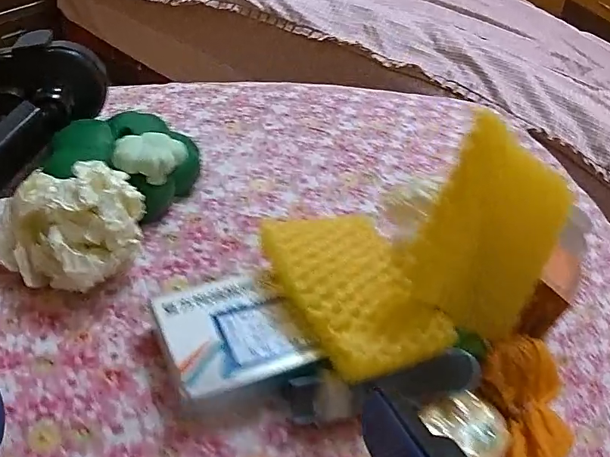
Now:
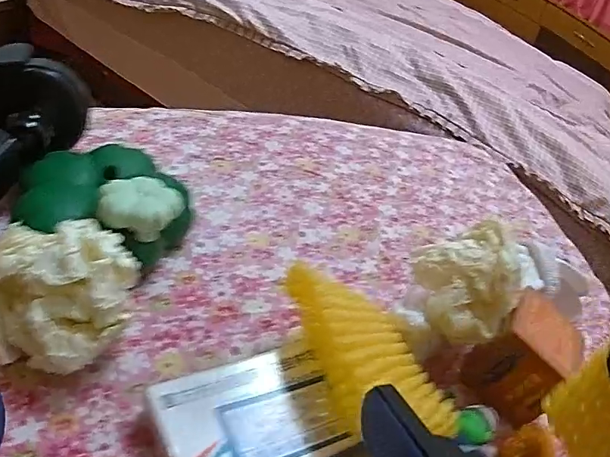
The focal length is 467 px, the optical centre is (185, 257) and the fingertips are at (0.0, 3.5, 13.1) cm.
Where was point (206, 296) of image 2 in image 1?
[212, 233]
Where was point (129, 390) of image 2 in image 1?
[139, 310]
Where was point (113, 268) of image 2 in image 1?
[120, 197]
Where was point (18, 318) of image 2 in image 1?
[41, 247]
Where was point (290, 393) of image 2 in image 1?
[281, 302]
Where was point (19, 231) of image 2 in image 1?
[42, 177]
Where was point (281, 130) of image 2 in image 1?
[288, 95]
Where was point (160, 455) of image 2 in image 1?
[163, 362]
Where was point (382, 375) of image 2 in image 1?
[376, 297]
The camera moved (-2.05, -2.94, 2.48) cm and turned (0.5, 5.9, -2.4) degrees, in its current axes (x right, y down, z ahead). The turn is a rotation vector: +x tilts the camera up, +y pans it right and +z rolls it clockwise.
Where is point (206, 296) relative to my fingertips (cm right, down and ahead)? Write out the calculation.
Match in image 1: (212, 233)
Lens distortion: small
Without the rotation = (212, 233) rotated by (-0.5, -5.9, 2.4) degrees = (165, 237)
Parallax in y = 237 - 296 = -59 px
Pixels from centre = 237 - 257 = -20 px
Depth = (focal length * move down - pixels from centre * move ahead) / parallax = (467 * (-2.94) - (-20) * 2.48) / (-59) = (-1372.98 - (-49.6)) / (-59) = -1323.38 / (-59) = 22.4 cm
Right of the camera = (x - centre x) * depth / focal length = (206 - 185) * 22.4 / 467 = 1.0 cm
Down from the camera = (y - centre y) * depth / focal length = (296 - 257) * 22.4 / 467 = 1.9 cm
From the fingertips = (right, down, depth) - fingertips = (1.0, 1.9, 22.4) - (0.0, 3.5, 13.1) = (1.0, -1.6, 9.3) cm
Would closing now pinch that exact spot? no
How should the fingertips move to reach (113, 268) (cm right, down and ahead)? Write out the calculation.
Match in image 1: (120, 197)
Lens distortion: small
Without the rotation = (120, 197) rotated by (-0.5, -5.9, 2.4) degrees = (73, 196)
Parallax in y = 196 - 268 = -72 px
Pixels from centre = 196 - 257 = -61 px
Depth = (focal length * move down - pixels from centre * move ahead) / parallax = (467 * (-2.94) - (-61) * 2.48) / (-72) = (-1372.98 - (-151.28)) / (-72) = -1221.7 / (-72) = 17.0 cm
Right of the camera = (x - centre x) * depth / focal length = (113 - 185) * 17.0 / 467 = -2.6 cm
Down from the camera = (y - centre y) * depth / focal length = (268 - 257) * 17.0 / 467 = 0.4 cm
From the fingertips = (right, down, depth) - fingertips = (-2.6, 0.4, 17.0) - (0.0, 3.5, 13.1) = (-2.6, -3.1, 3.9) cm
Would closing now pinch that exact spot? no
